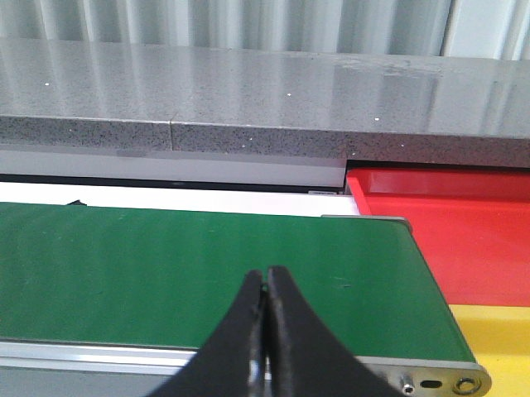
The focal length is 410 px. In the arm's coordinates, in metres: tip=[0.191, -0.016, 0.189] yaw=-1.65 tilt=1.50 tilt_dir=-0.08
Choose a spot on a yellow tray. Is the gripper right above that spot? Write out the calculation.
Yellow tray: at (495, 331)
Where the gripper would land: below the image
Offset right in the image ≈ 0.179 m
Offset up in the image ≈ 0.150 m
Image right, in the arm's axes = (cos(yaw), sin(yaw)) = (cos(-1.65), sin(-1.65)) = (-0.079, -0.997)
Image up, in the arm's axes = (-sin(yaw), cos(yaw)) = (0.997, -0.079)
Move = offset right * image right + offset up * image up = 0.179 * (-0.079, -0.997) + 0.150 * (0.997, -0.079) = (0.135, -0.190) m
New position = tip + move = (0.191, -0.016) + (0.135, -0.190) = (0.326, -0.206) m
Distance to move = sqrt(0.135^2 + (-0.190)^2) = 0.233 m
Lined up (within 0.02 m)? 0.233 >= 0.02, so no
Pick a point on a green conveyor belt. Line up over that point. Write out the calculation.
Green conveyor belt: at (124, 276)
Where the gripper would land: below the image
Offset right in the image ≈ -0.096 m
Offset up in the image ≈ 0.139 m
Image right, in the arm's axes = (cos(yaw), sin(yaw)) = (cos(-1.65), sin(-1.65)) = (-0.079, -0.997)
Image up, in the arm's axes = (-sin(yaw), cos(yaw)) = (0.997, -0.079)
Move = offset right * image right + offset up * image up = -0.096 * (-0.079, -0.997) + 0.139 * (0.997, -0.079) = (0.146, 0.085) m
New position = tip + move = (0.191, -0.016) + (0.146, 0.085) = (0.337, 0.069) m
Distance to move = sqrt(0.146^2 + 0.085^2) = 0.169 m
Lined up already (within 0.02 m)? 0.169 >= 0.02, so no
